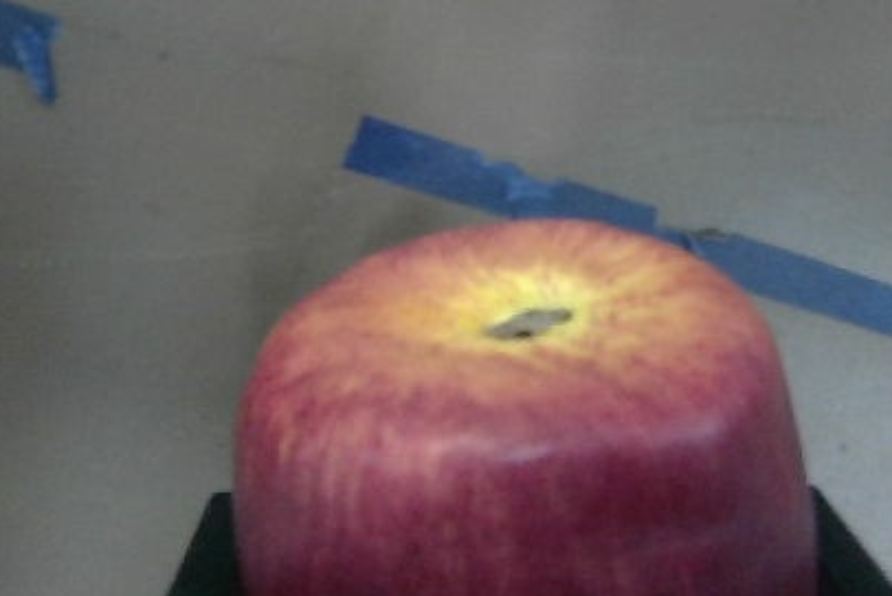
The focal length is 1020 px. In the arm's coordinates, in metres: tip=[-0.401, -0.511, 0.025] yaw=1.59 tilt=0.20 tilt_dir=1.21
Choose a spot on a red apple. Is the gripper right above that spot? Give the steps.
Red apple: at (519, 471)
Spot straight below the gripper: (509, 528)
Gap right in the picture ≈ -0.004 m
Gap up in the picture ≈ 0.019 m
Picture right, in the arm's axes = (cos(yaw), sin(yaw)) = (cos(1.59), sin(1.59)) = (-0.019, 1.000)
Picture up, in the arm's axes = (-sin(yaw), cos(yaw)) = (-1.000, -0.019)
Move = gap right × picture right + gap up × picture up = -0.004 × (-0.019, 1.000) + 0.019 × (-1.000, -0.019) = (-0.019, -0.004) m
Target = tip + move = (-0.401, -0.511) + (-0.019, -0.004) = (-0.420, -0.515) m
Length of the move = √((-0.019)² + (-0.004)²) = 0.019 m
Lined up (within 0.02 m)? 0.019 < 0.02, so yes
